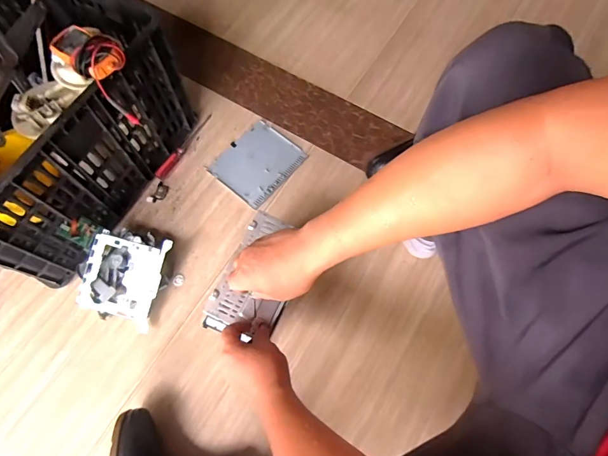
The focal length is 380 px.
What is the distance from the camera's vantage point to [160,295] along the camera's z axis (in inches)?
29.92

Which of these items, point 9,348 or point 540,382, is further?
point 9,348

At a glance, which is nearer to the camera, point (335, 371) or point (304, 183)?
point (335, 371)

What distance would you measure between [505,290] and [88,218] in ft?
2.371

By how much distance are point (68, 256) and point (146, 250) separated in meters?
0.167

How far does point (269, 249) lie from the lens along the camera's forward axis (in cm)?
41.0

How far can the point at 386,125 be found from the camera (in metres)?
0.905

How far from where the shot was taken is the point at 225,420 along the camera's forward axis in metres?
0.674

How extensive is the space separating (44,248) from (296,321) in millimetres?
475

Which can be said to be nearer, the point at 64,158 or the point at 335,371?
the point at 64,158

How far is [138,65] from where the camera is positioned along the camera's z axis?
66.9 cm

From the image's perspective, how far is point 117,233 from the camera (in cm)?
77.0

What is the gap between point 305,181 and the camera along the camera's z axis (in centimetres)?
84.0

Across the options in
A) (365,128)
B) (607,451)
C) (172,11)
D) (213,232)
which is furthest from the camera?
(172,11)

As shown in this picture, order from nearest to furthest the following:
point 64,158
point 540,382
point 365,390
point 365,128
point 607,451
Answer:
point 607,451 < point 540,382 < point 64,158 < point 365,390 < point 365,128

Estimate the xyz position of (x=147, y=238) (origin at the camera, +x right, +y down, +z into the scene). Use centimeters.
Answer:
(-31.7, 2.1, 76.5)

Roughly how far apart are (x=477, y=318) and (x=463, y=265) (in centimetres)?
5.8

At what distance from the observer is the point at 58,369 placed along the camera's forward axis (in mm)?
723

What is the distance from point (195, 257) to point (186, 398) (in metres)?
0.267

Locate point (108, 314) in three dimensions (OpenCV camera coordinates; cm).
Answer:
(-37.9, 16.9, 73.3)

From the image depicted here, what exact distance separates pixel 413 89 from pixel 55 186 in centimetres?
80.1

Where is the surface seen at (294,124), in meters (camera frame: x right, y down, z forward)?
(-0.023, -0.249, 0.908)

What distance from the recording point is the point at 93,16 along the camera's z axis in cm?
75.3
